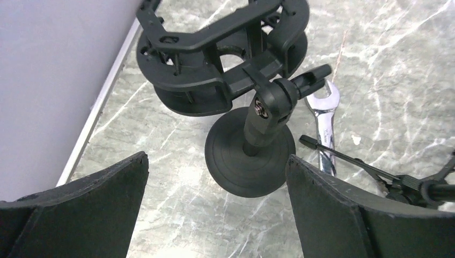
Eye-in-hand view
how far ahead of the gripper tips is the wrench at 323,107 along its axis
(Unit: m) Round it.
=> 0.13 metres
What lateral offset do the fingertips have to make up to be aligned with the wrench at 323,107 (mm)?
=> 127 millimetres right
